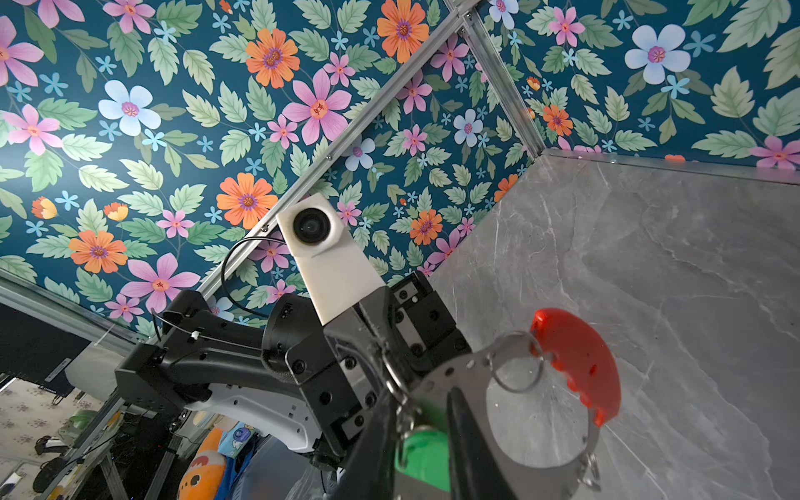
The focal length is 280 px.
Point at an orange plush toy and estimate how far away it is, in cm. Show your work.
Position in the image: (201, 481)
Edges: (192, 461), (224, 475)
Apparent size = √((224 - 192)² + (475 - 461)²) = 35 px
Physical size ≈ 9.9 cm
Depth = focal length · physical size / apparent size = 280 · 9.9 / 35 = 79.2 cm
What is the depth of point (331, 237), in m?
0.186
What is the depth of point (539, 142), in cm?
79.9
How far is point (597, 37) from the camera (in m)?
0.470
